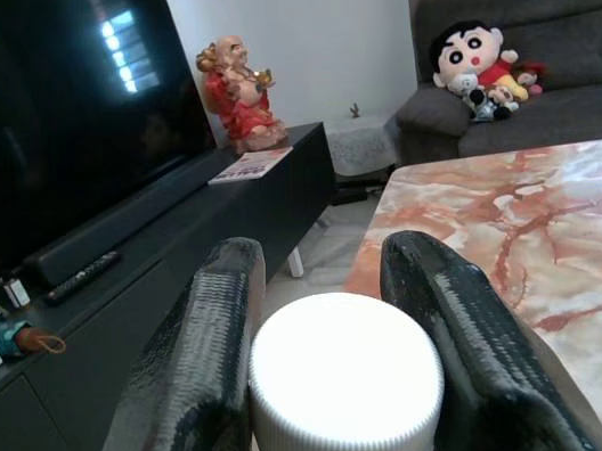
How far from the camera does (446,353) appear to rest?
0.06 meters

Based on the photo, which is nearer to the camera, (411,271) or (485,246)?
(411,271)

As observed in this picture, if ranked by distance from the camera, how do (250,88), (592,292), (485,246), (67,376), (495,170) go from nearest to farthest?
(592,292), (485,246), (495,170), (67,376), (250,88)

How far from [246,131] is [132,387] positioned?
1.61 meters

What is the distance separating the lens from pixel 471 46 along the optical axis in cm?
169.3

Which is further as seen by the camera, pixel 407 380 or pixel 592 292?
pixel 592 292

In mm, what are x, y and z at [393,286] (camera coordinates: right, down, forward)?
(18, 12, 89)

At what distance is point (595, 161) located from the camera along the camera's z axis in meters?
0.54

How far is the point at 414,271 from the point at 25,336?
0.85 m

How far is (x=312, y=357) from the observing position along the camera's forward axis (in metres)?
0.07

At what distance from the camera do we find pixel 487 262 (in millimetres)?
409

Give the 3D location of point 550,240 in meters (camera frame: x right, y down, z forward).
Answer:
(0.221, 0.013, 0.414)

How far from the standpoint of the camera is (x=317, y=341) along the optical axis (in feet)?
0.22

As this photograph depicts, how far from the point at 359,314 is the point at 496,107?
5.547ft

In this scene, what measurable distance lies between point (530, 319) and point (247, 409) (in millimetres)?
321

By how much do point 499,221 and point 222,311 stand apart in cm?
45.7

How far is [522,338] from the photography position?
61 millimetres

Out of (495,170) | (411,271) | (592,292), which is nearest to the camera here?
(411,271)

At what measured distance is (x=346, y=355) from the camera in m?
0.07

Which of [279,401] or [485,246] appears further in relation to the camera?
[485,246]

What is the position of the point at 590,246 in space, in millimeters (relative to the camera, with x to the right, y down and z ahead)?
(243, 17, 392)

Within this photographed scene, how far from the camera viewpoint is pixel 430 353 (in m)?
0.07

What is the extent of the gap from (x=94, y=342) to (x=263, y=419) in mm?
891
